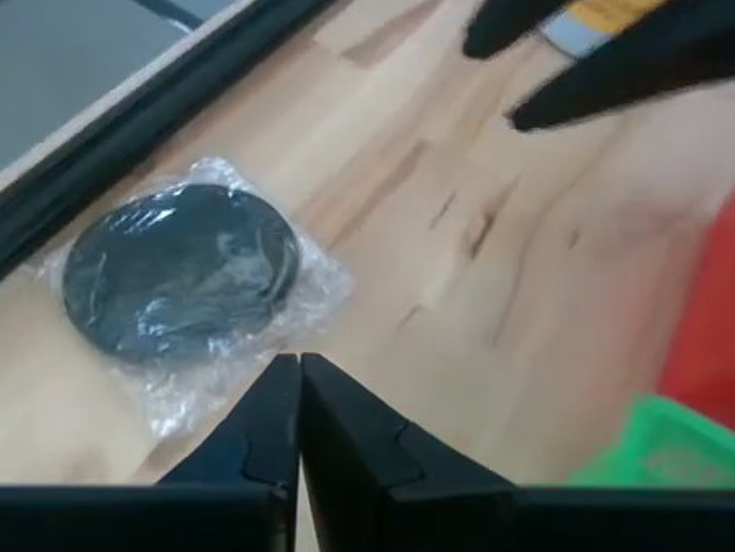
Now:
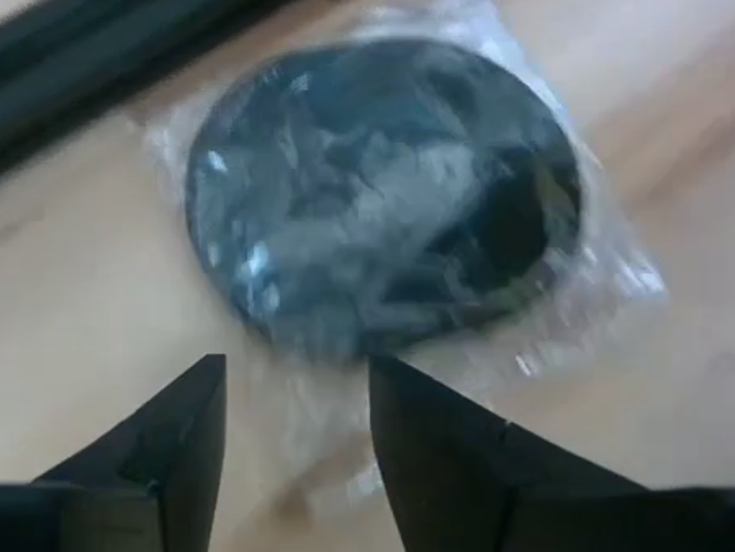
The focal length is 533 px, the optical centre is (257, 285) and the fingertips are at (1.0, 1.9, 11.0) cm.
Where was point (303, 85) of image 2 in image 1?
[122, 223]
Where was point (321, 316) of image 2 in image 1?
[183, 341]
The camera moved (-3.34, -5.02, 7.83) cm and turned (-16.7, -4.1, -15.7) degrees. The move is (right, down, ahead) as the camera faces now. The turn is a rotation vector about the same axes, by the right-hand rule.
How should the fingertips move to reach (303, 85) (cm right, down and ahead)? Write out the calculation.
Same point in image 1: (122, 223)
Lens distortion: small
With the camera's turn undone = (122, 223) rotated by (16.7, 4.1, 15.7) degrees = (197, 26)
Disparity in x = 197 - 303 = -106 px
Pixels from centre = 197 - 257 = -60 px
Depth = (focal length × move right - pixels from centre × move ahead) / disparity = (533 × (-3.34) - (-60) × 7.83) / (-106) = (-1780.22 - (-469.8)) / (-106) = -1310.42 / (-106) = 12.4 cm
Right of the camera = (x - centre x) × depth / focal length = (303 - 257) × 12.4 / 533 = 1.1 cm
Down from the camera = (y - centre y) × depth / focal length = (85 - 285) × 12.4 / 533 = -4.7 cm
Offset = (right, down, depth) - fingertips = (1.1, -4.7, 12.4) - (1.0, 1.9, 11.0) = (0.1, -6.6, 1.4) cm
If I closed now, would that point be between the fingertips? no
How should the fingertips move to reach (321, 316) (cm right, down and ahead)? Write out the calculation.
Same point in image 1: (183, 341)
Lens distortion: small
With the camera's turn undone = (183, 341) rotated by (16.7, 4.1, 15.7) degrees = (229, 169)
Disparity in y = 169 - 316 = -147 px
Pixels from centre = 169 - 285 = -116 px
Depth = (focal length × move down - pixels from centre × move ahead) / disparity = (533 × (-5.02) - (-116) × 7.83) / (-147) = (-2675.66 - (-908.28)) / (-147) = -1767.38 / (-147) = 12.0 cm
Right of the camera = (x - centre x) × depth / focal length = (321 - 257) × 12.0 / 533 = 1.4 cm
Down from the camera = (y - centre y) × depth / focal length = (316 - 285) × 12.0 / 533 = 0.7 cm
Offset = (right, down, depth) - fingertips = (1.4, 0.7, 12.0) - (1.0, 1.9, 11.0) = (0.4, -1.2, 1.0) cm
If I closed now, would that point be between the fingertips? maybe
